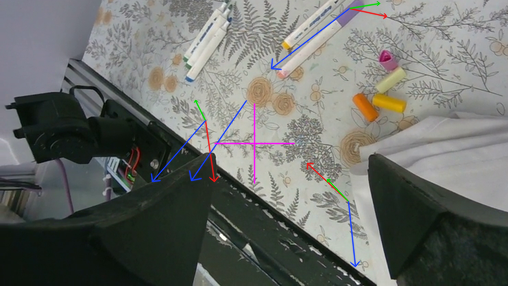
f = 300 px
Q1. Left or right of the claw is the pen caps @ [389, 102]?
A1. My answer: right.

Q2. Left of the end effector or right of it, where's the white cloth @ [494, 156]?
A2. Right, that's it.

